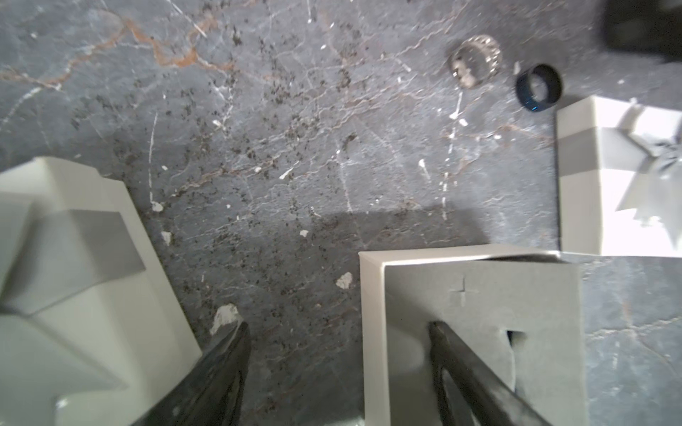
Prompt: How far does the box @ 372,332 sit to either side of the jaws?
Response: 1.2 cm right

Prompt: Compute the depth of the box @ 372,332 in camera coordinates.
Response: about 9.2 cm

